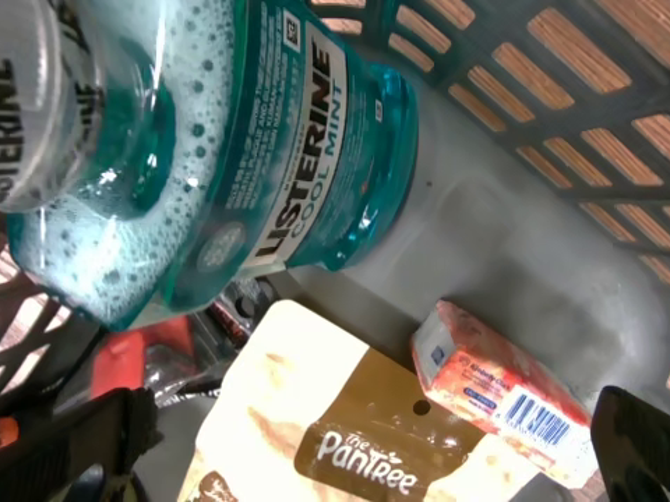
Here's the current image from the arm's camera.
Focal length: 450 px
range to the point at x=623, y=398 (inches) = 3.2
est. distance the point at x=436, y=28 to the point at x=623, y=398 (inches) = 4.3
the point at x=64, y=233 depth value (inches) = 3.4
